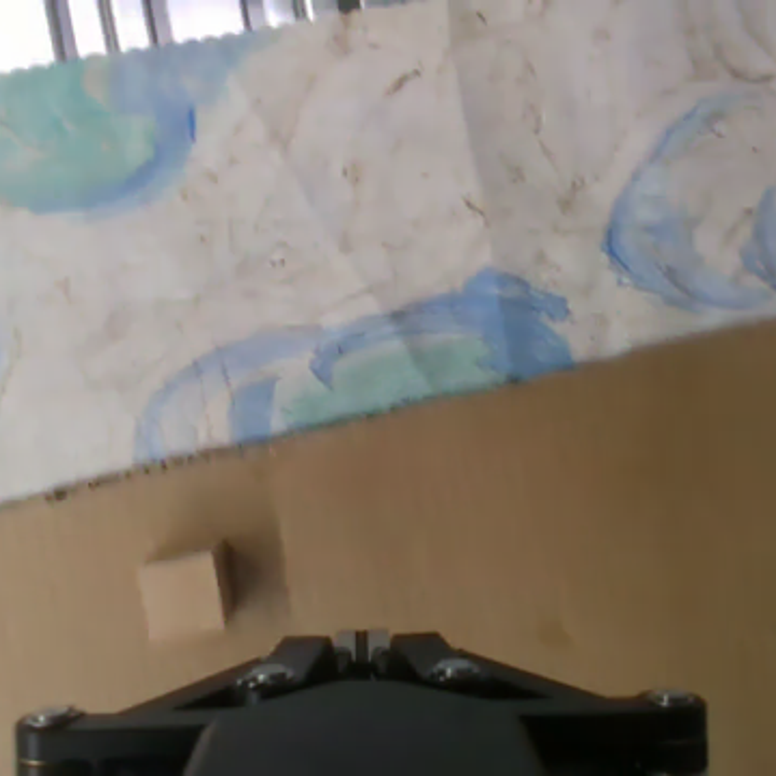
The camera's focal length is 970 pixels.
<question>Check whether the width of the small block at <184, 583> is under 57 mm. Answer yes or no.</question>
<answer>Yes.</answer>
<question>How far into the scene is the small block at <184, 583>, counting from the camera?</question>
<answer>395 mm.</answer>
